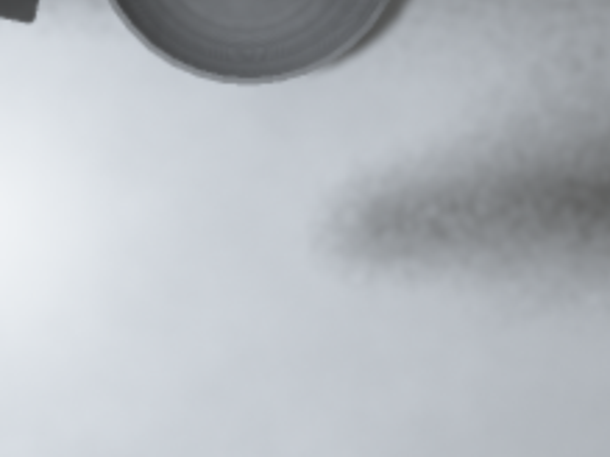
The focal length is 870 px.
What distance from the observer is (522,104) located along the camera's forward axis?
0.417m

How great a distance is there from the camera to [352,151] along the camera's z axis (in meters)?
0.409

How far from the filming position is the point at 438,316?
42.2cm

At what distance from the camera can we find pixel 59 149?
1.291ft

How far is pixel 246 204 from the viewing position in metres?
0.406
